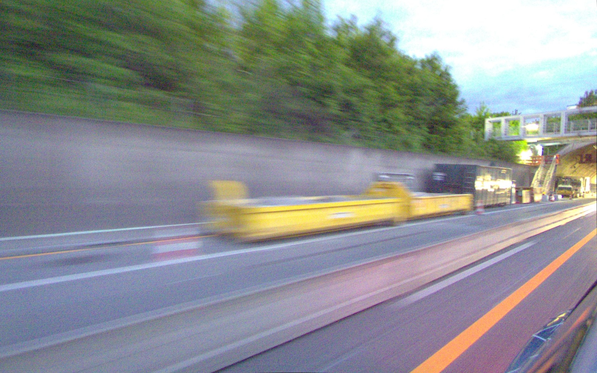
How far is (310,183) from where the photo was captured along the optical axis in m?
13.3

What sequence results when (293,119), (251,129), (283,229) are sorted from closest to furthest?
1. (283,229)
2. (251,129)
3. (293,119)

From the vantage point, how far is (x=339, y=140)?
17.4 meters

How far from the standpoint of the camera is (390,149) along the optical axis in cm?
1702

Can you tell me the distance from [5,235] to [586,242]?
46.0ft

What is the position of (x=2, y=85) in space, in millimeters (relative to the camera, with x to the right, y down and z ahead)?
(-8034, -2590, 8498)

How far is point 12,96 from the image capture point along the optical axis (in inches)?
386

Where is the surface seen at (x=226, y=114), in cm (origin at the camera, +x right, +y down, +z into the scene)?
(-260, -249, 1174)

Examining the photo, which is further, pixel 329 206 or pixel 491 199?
pixel 491 199

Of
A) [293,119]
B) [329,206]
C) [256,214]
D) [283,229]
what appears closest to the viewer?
[256,214]

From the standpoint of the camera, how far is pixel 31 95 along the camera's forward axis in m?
8.77

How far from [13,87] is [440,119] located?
2537 cm

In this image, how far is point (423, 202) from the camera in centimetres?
1208

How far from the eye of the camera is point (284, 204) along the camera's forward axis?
729 centimetres

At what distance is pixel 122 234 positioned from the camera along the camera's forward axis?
790 cm

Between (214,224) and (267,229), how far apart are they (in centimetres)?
210

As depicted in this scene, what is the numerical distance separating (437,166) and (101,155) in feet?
64.5

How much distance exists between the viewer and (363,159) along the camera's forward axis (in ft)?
51.5

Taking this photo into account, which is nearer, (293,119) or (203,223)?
(203,223)

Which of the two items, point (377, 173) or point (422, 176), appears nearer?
point (377, 173)

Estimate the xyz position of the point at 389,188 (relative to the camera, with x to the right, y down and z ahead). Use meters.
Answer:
(3.87, 0.23, 12.58)

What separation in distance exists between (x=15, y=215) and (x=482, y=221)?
1484cm

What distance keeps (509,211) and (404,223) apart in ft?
31.5
